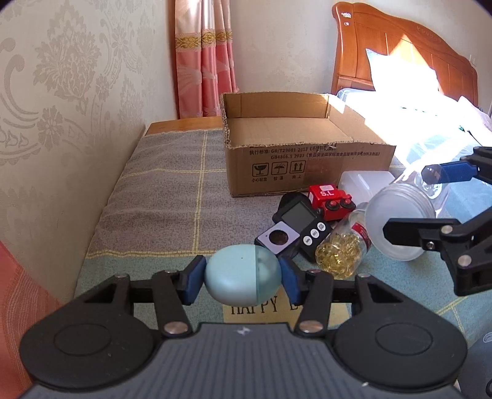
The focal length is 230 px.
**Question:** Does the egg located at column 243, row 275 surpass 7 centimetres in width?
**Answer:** No

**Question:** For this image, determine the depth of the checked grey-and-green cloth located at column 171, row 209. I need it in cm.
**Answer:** 29.1 centimetres

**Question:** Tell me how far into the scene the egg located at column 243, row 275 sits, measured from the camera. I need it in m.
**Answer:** 0.130 metres

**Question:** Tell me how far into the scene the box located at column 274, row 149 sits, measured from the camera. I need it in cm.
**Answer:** 26.1 centimetres

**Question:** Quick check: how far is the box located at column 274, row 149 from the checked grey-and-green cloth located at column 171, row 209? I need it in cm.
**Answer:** 15.1 centimetres

